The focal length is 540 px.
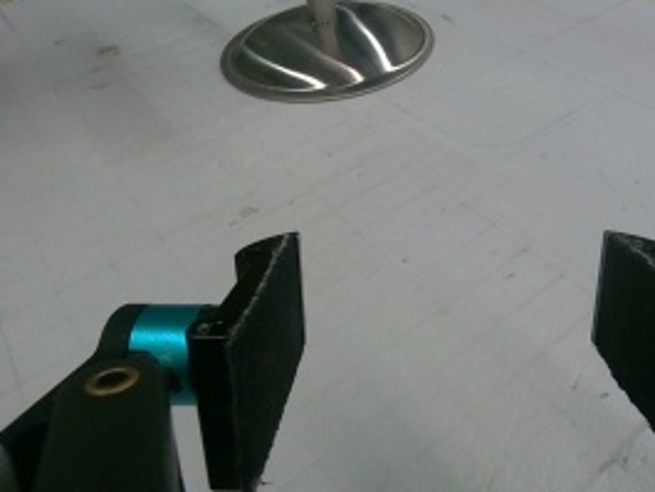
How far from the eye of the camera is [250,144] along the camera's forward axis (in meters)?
0.309

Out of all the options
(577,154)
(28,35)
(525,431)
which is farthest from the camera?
(28,35)

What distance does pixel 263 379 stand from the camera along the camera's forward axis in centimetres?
8.2

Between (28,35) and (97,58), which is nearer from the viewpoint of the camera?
(97,58)

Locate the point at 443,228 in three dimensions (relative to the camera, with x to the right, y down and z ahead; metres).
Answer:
(0.053, -0.008, 0.239)

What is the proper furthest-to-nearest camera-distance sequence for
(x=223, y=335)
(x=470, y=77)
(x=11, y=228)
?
1. (x=470, y=77)
2. (x=11, y=228)
3. (x=223, y=335)

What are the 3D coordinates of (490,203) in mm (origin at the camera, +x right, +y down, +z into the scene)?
(77, -20, 245)

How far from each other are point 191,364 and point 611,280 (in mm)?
73

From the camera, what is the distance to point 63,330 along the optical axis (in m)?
0.234

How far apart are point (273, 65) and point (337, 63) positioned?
0.043 m

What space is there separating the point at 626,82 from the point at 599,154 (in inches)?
3.04

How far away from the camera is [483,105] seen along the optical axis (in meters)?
0.304

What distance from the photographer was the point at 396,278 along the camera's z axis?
22.3 cm

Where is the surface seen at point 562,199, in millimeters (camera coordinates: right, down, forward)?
(109, -22, 239)

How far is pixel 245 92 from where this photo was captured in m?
0.353

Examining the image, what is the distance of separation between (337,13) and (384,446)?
312mm

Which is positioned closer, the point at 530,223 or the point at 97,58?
the point at 530,223

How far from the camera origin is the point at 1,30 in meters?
0.483

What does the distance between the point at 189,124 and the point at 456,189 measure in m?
0.170

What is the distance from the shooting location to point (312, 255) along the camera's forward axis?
240 millimetres

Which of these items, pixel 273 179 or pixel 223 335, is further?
pixel 273 179

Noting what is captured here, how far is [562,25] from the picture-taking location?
1.181 feet

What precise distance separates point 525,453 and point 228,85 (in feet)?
0.957
